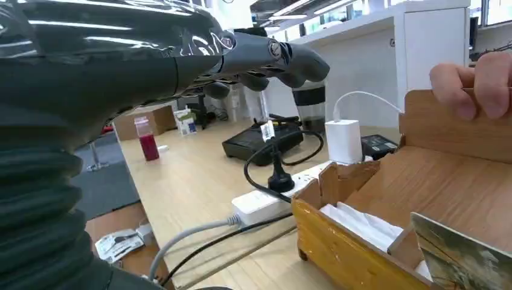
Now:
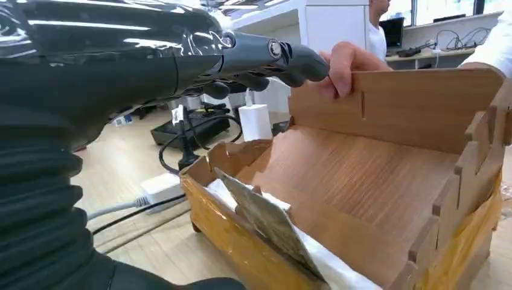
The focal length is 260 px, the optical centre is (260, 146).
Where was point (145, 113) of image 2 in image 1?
[207, 123]
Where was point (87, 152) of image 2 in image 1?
[162, 162]
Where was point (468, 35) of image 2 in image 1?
out of view
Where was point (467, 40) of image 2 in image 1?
out of view
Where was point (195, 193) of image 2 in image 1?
[317, 222]
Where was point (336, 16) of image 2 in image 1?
[434, 22]
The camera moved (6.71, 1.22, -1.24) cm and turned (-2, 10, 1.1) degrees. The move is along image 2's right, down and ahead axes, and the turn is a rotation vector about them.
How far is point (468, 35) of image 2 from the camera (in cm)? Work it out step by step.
In image 1: out of view, so can't triangulate
Depth by eye ~ 190.9 cm
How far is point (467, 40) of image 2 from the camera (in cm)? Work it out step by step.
In image 1: out of view, so can't triangulate
Depth by eye ~ 191.6 cm
